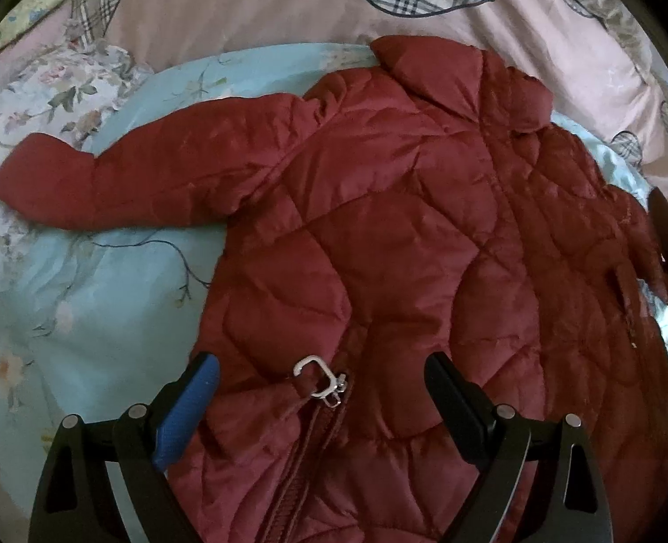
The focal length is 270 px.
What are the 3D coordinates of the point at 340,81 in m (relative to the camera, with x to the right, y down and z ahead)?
(0.009, -0.191, 0.227)

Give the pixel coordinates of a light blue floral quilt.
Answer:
(82,307)

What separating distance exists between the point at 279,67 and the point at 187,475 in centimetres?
41.7

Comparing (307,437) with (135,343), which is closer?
(307,437)

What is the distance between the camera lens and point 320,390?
132 millimetres

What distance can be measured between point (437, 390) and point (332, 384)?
5.9 cm

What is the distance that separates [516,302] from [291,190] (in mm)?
175

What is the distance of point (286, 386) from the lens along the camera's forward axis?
0.13m

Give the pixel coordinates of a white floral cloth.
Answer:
(46, 90)

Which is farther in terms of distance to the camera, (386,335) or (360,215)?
(360,215)

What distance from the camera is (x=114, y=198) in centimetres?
17.7

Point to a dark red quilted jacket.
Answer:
(400, 236)

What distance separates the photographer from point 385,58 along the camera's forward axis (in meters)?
0.24

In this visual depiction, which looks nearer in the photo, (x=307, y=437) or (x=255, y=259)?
(x=307, y=437)

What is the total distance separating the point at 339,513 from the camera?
0.328 feet

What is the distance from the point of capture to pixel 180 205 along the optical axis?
0.584ft

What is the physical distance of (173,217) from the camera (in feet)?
0.60

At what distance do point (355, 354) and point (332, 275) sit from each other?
0.05 meters

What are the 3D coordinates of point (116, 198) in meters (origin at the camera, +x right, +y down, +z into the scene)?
(-0.188, -0.066, 0.177)

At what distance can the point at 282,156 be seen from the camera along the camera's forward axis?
0.18 m
